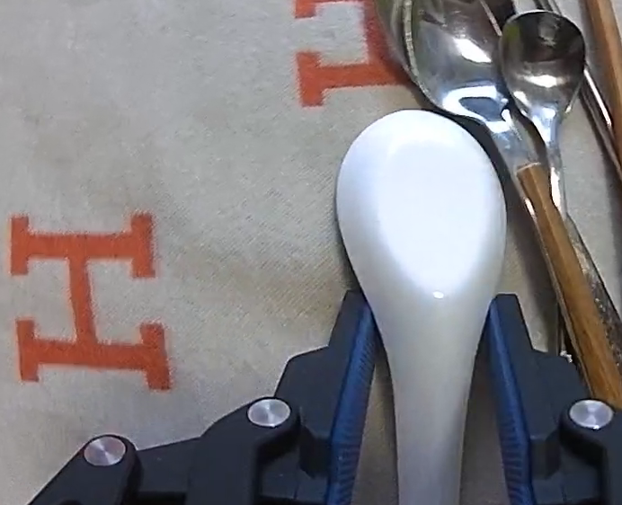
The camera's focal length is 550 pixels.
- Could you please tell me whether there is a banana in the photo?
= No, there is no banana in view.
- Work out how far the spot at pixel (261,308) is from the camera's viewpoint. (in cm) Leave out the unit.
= 12.9
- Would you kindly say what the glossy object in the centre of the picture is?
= A white spoon
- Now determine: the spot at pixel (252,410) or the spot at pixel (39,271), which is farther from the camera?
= spot at pixel (39,271)
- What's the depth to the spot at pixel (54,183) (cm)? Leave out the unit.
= 13.8
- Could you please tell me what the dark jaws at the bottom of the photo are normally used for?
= They are normally used for gripping and holding objects.
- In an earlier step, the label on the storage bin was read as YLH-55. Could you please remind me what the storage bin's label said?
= The storage bin's label said YLH-55.
